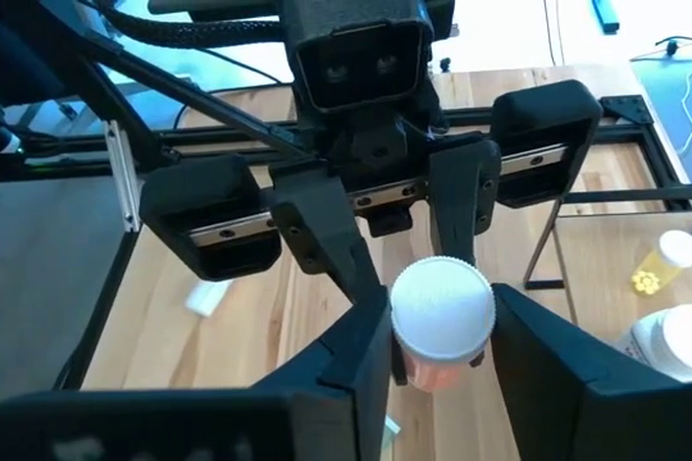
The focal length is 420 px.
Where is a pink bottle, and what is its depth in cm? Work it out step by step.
Location: (442, 301)
Endpoints: (427, 259), (461, 371)
Span in pixels = √((461 - 427)² + (371 - 259)²) = 117 px
Actual span ≈ 2.8 cm
Distance from the camera = focal length × actual span / span in pixels = 420 × 2.8 / 117 = 10.1 cm
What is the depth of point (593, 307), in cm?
33.0
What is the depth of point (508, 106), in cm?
18.3
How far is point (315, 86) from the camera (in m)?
0.149
